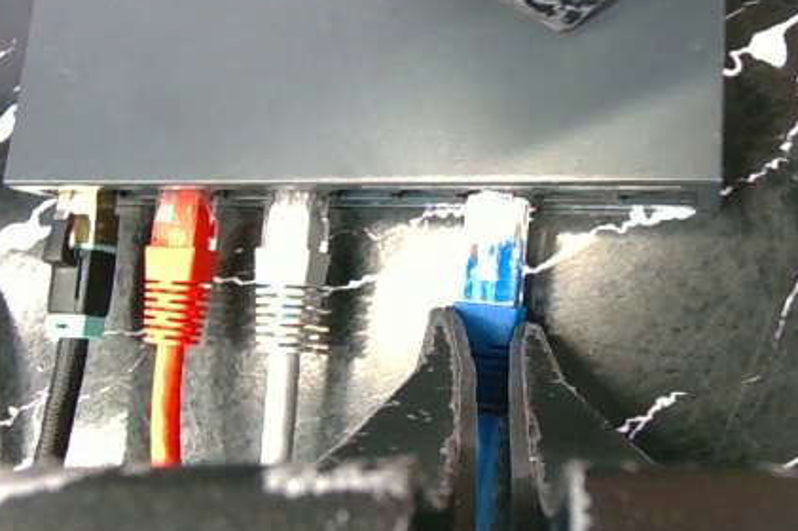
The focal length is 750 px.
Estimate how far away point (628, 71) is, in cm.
13.0
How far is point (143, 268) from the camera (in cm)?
18.4
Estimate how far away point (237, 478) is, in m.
0.034
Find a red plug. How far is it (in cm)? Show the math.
Position in the image: (181, 255)
Endpoints: (145, 327), (201, 327)
Apparent span = 201 − 145 = 56 px
True span ≈ 1.2 cm
Distance = focal length × true span ÷ apparent span = 750 × 1.2 ÷ 56 = 16.1 cm
